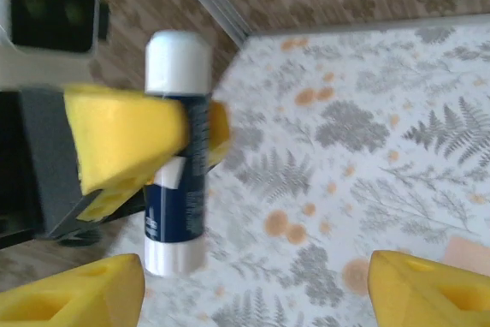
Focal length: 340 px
hand lined up w/ the glue stick to within 1 inch?
A: No B: Yes
A: No
remaining fingertip advance to the glue stick?
A: 3 inches B: 2 inches
B: 2 inches
